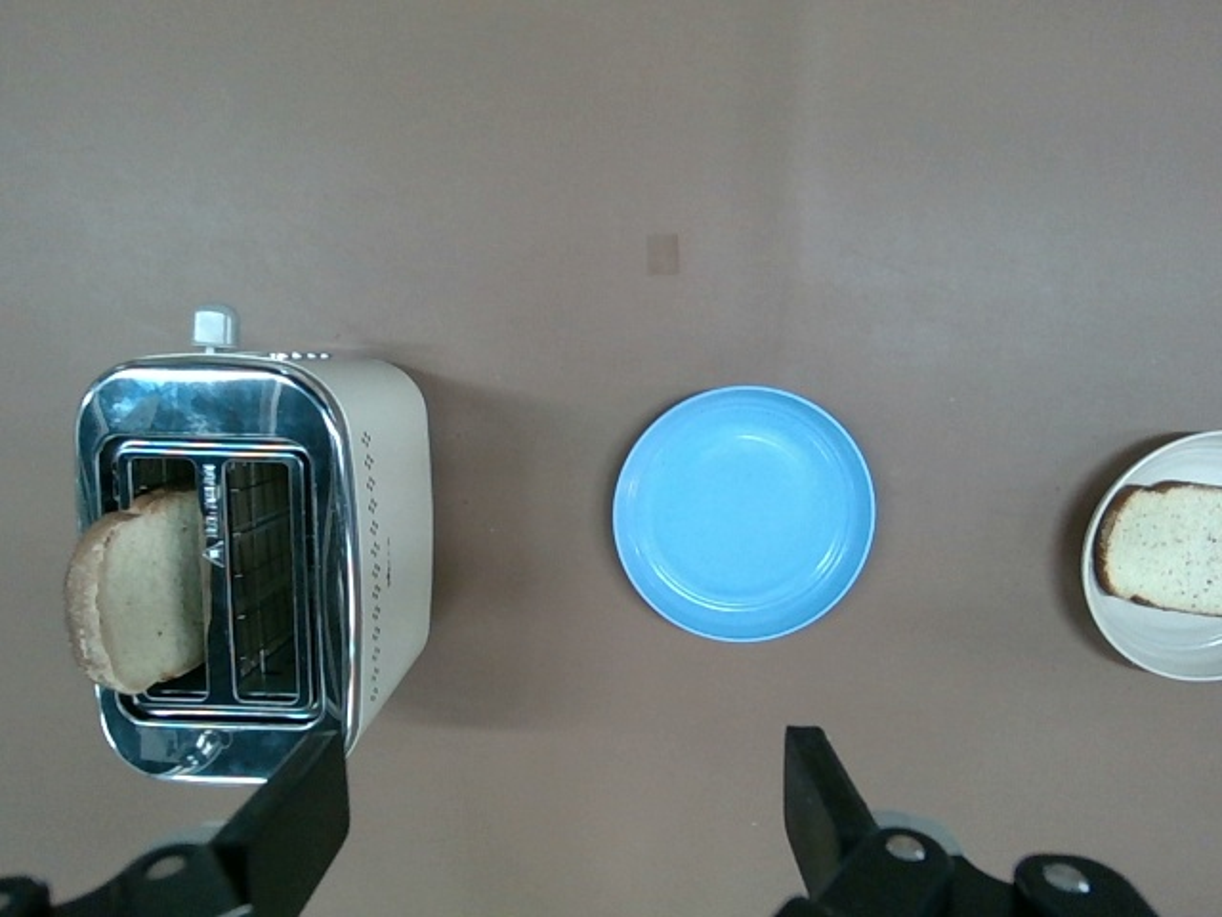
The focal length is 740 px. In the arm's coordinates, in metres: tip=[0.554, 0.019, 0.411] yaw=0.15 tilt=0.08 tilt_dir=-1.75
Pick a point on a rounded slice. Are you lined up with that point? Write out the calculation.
Rounded slice: at (132, 612)
Going straight down, the gripper lands at: (617, 461)
Error right in the picture ≈ -0.249 m
Error up in the picture ≈ -0.042 m
Picture right, in the arm's axes = (cos(yaw), sin(yaw)) = (cos(0.15), sin(0.15)) = (0.989, 0.149)
Picture up, in the arm's axes = (-sin(yaw), cos(yaw)) = (-0.149, 0.989)
Move = error right × picture right + error up × picture up = -0.249 × (0.989, 0.149) + (-0.042) × (-0.149, 0.989) = (-0.240, -0.079) m
Target = tip + move = (0.554, 0.019) + (-0.240, -0.079) = (0.314, -0.060) m
Distance to move = √((-0.240)² + (-0.079)²) = 0.253 m
Lined up (within 0.02 m)? 0.253 ≥ 0.02, so no
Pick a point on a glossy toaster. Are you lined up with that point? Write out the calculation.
Glossy toaster: at (371, 535)
Going straight down, the gripper lands at: (617, 461)
Error right in the picture ≈ -0.141 m
Error up in the picture ≈ -0.018 m
Picture right, in the arm's axes = (cos(yaw), sin(yaw)) = (cos(0.15), sin(0.15)) = (0.989, 0.149)
Picture up, in the arm's axes = (-sin(yaw), cos(yaw)) = (-0.149, 0.989)
Move = error right × picture right + error up × picture up = -0.141 × (0.989, 0.149) + (-0.018) × (-0.149, 0.989) = (-0.137, -0.039) m
Target = tip + move = (0.554, 0.019) + (-0.137, -0.039) = (0.417, -0.020) m
Distance to move = √((-0.137)² + (-0.039)²) = 0.142 m
Lined up (within 0.02 m)? 0.142 ≥ 0.02, so no
